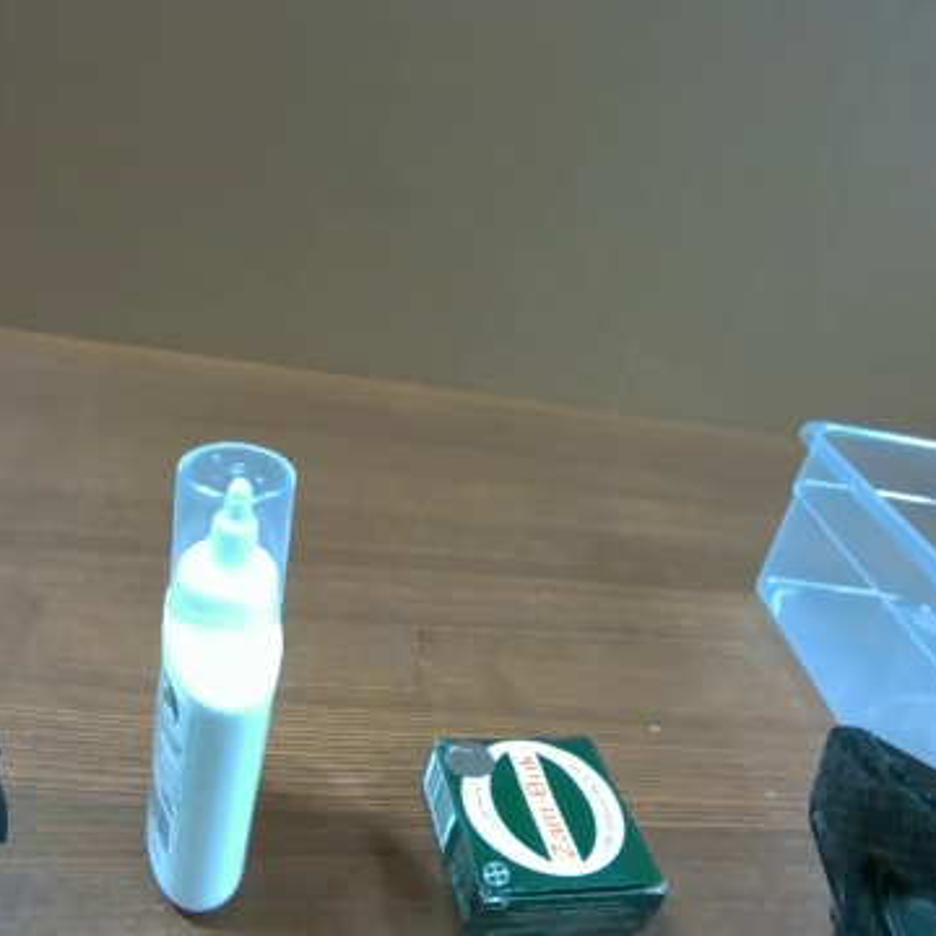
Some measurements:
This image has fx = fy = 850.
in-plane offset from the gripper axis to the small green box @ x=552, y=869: right: 4.4 cm, then down: 15.4 cm
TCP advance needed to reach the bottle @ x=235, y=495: 10.2 cm
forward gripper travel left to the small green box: 10.9 cm
